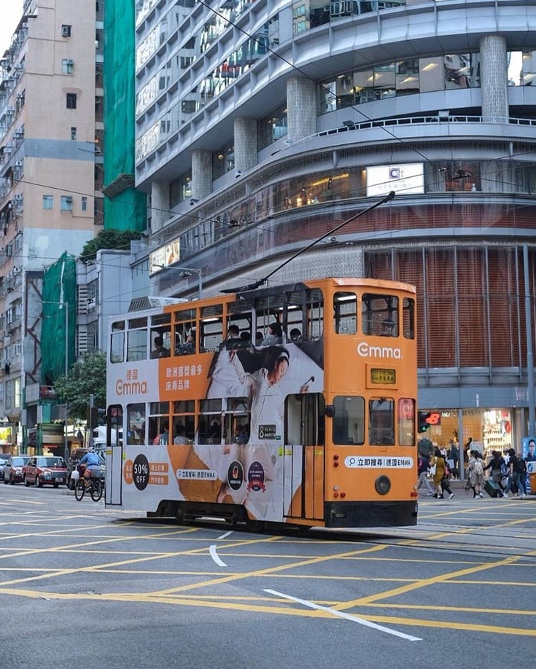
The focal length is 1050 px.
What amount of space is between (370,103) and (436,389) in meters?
13.2

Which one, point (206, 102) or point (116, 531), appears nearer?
point (116, 531)

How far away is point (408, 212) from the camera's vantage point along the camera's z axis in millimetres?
41341

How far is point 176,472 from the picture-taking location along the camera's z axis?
66.6ft

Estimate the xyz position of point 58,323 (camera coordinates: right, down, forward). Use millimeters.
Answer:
(-15195, -767, 76239)

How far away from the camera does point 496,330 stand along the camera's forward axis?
4087cm

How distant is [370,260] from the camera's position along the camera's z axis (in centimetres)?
4185

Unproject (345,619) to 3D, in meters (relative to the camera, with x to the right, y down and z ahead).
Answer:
(0.68, 2.51, 9.21)

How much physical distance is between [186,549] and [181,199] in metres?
50.1

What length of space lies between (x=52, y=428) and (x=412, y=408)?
200 feet

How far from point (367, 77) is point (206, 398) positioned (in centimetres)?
2951

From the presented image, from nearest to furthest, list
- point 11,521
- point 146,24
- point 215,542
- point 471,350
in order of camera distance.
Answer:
point 215,542 → point 11,521 → point 471,350 → point 146,24

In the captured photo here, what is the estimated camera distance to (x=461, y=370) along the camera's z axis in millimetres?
40726

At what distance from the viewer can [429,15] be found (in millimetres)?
43185

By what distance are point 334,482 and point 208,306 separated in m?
4.56

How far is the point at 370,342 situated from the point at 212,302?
353 cm

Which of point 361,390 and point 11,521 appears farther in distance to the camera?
point 11,521

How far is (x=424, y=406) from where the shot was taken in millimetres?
40922

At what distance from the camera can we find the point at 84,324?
244ft

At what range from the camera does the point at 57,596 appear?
10928mm

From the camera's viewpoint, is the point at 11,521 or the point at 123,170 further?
the point at 123,170

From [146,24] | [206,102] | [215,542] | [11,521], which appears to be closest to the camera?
[215,542]

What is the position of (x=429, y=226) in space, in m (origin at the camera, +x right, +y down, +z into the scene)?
(6.33, -4.25, 41.12)
